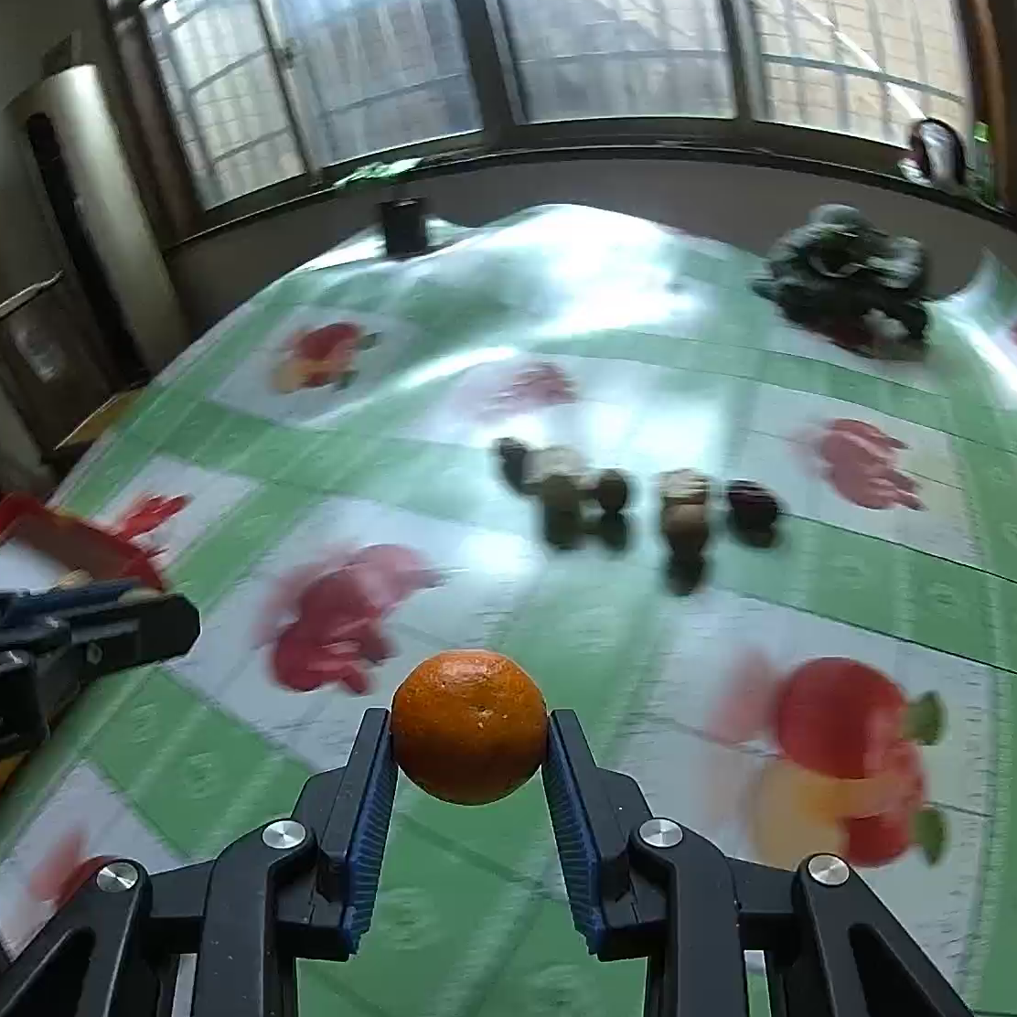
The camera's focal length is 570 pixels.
From this photo, how wide is the small orange, in cm? Reply in plain English.
Maybe 3.2 cm.
